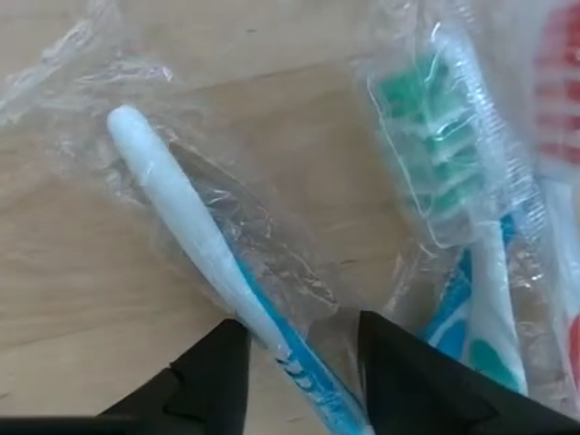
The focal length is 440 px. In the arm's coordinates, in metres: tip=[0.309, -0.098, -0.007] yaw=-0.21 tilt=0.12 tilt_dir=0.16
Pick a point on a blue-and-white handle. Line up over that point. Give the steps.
Blue-and-white handle: pixel (296, 375)
Where the gripper would land: (301, 326)
Error right in the image ≈ -0.002 m
Error up in the image ≈ -0.009 m
Image right, in the arm's axes = (cos(yaw), sin(yaw)) = (cos(-0.21), sin(-0.21)) = (0.978, -0.208)
Image up, in the arm's axes = (-sin(yaw), cos(yaw)) = (0.208, 0.978)
Move = error right * image right + error up * image up = -0.002 * (0.978, -0.208) + (-0.009) * (0.208, 0.978) = (-0.004, -0.008) m
New position = tip + move = (0.309, -0.098) + (-0.004, -0.008) = (0.305, -0.106) m
Distance to move = sqrt((-0.004)^2 + (-0.008)^2) = 0.009 m
Lined up to begin with (within 0.02 m)? 0.009 < 0.02, so yes
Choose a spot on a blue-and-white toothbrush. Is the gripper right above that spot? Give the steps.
Blue-and-white toothbrush: pixel (209, 259)
Where the gripper would land: (301, 326)
Error right in the image ≈ -0.021 m
Error up in the image ≈ 0.019 m
Image right, in the arm's axes = (cos(yaw), sin(yaw)) = (cos(-0.21), sin(-0.21)) = (0.978, -0.208)
Image up, in the arm's axes = (-sin(yaw), cos(yaw)) = (0.208, 0.978)
Move = error right * image right + error up * image up = -0.021 * (0.978, -0.208) + 0.019 * (0.208, 0.978) = (-0.017, 0.023) m
New position = tip + move = (0.309, -0.098) + (-0.017, 0.023) = (0.292, -0.075) m
Distance to move = sqrt((-0.017)^2 + 0.023^2) = 0.029 m
Lined up (within 0.02 m)? 0.029 >= 0.02, so no
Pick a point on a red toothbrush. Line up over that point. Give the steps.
Red toothbrush: pixel (565, 235)
Where the gripper would land: (301, 326)
Error right in the image ≈ 0.069 m
Error up in the image ≈ 0.022 m
Image right, in the arm's axes = (cos(yaw), sin(yaw)) = (cos(-0.21), sin(-0.21)) = (0.978, -0.208)
Image up, in the arm's axes = (-sin(yaw), cos(yaw)) = (0.208, 0.978)
Move = error right * image right + error up * image up = 0.069 * (0.978, -0.208) + 0.022 * (0.208, 0.978) = (0.072, 0.007) m
New position = tip + move = (0.309, -0.098) + (0.072, 0.007) = (0.381, -0.091) m
Distance to move = sqrt(0.072^2 + 0.007^2) = 0.072 m
Lined up to begin with (within 0.02 m)? 0.072 >= 0.02, so no
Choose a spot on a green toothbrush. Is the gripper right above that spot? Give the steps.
Green toothbrush: pixel (455, 137)
Where the gripper would land: (301, 326)
Error right in the image ≈ 0.038 m
Error up in the image ≈ 0.046 m
Image right, in the arm's axes = (cos(yaw), sin(yaw)) = (cos(-0.21), sin(-0.21)) = (0.978, -0.208)
Image up, in the arm's axes = (-sin(yaw), cos(yaw)) = (0.208, 0.978)
Move = error right * image right + error up * image up = 0.038 * (0.978, -0.208) + 0.046 * (0.208, 0.978) = (0.047, 0.037) m
New position = tip + move = (0.309, -0.098) + (0.047, 0.037) = (0.356, -0.061) m
Distance to move = sqrt(0.047^2 + 0.037^2) = 0.060 m
Lined up (within 0.02 m)? 0.060 >= 0.02, so no
